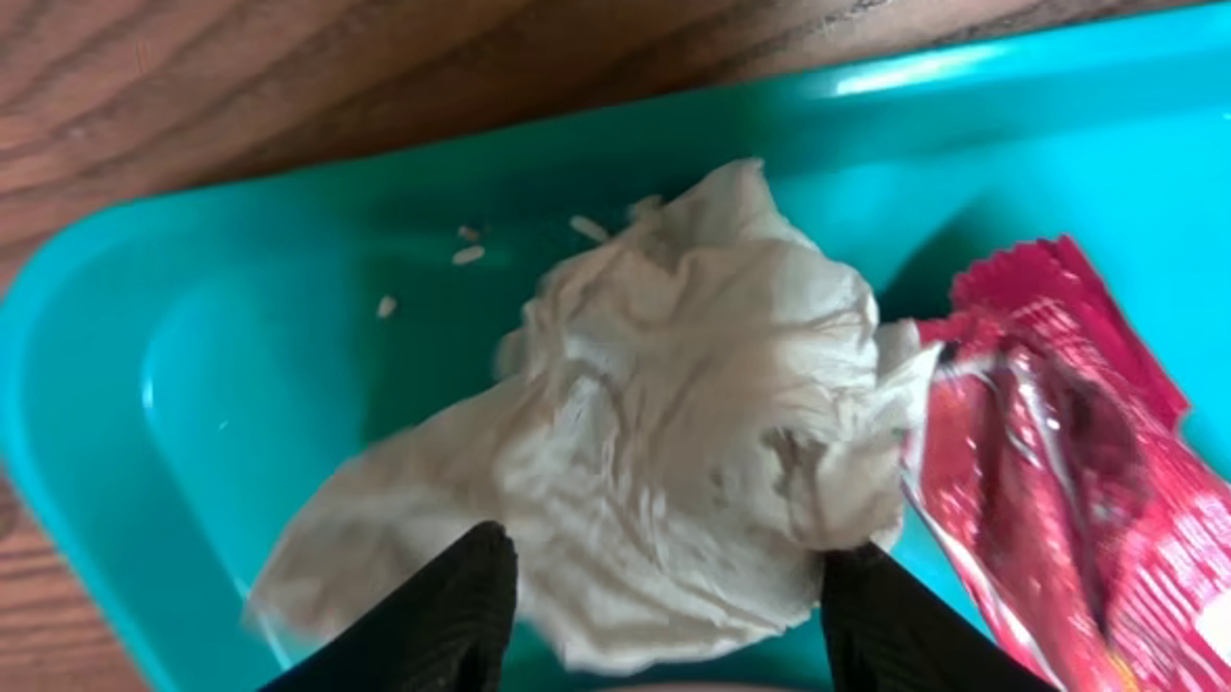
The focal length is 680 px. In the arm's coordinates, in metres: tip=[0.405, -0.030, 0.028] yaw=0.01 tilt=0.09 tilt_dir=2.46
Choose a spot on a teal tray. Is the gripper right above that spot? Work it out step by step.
Teal tray: at (205, 368)
Going straight down, the gripper lands at: (678, 443)
Error right in the image ≈ -0.087 m
Error up in the image ≈ 0.011 m
Image right, in the arm's axes = (cos(yaw), sin(yaw)) = (cos(0.01), sin(0.01)) = (1.000, 0.010)
Image up, in the arm's axes = (-sin(yaw), cos(yaw)) = (-0.010, 1.000)
Move = error right · image right + error up · image up = -0.087 · (1.000, 0.010) + 0.011 · (-0.010, 1.000) = (-0.087, 0.010) m
Goal = tip + move = (0.405, -0.030) + (-0.087, 0.010) = (0.318, -0.020) m
Length of the move = √((-0.087)² + 0.010²) = 0.088 m
Lined up (within 0.02 m)? 0.088 ≥ 0.02, so no
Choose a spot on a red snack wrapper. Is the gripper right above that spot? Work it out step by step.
Red snack wrapper: at (1075, 433)
Going straight down, the gripper lands at: (678, 443)
Error right in the image ≈ 0.059 m
Error up in the image ≈ 0.014 m
Image right, in the arm's axes = (cos(yaw), sin(yaw)) = (cos(0.01), sin(0.01)) = (1.000, 0.010)
Image up, in the arm's axes = (-sin(yaw), cos(yaw)) = (-0.010, 1.000)
Move = error right · image right + error up · image up = 0.059 · (1.000, 0.010) + 0.014 · (-0.010, 1.000) = (0.059, 0.015) m
Goal = tip + move = (0.405, -0.030) + (0.059, 0.015) = (0.464, -0.015) m
Length of the move = √(0.059² + 0.015²) = 0.061 m
Lined up (within 0.02 m)? 0.061 ≥ 0.02, so no
